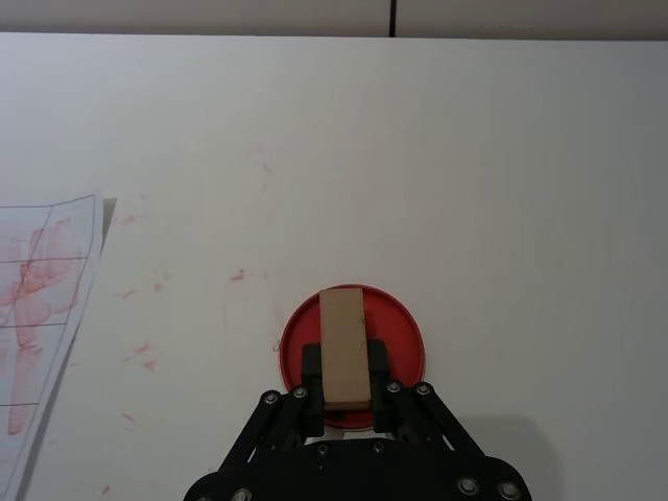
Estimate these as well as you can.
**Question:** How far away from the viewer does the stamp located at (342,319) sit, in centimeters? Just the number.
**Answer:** 16.9

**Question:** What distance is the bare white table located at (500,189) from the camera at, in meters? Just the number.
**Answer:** 0.241

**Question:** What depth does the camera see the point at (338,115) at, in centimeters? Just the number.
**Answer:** 27.5

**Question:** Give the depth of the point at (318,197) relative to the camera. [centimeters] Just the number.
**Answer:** 24.5

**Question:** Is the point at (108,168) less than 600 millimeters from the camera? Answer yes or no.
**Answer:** Yes

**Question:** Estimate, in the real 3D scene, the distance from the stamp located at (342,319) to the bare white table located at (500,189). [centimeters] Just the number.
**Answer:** 13.5

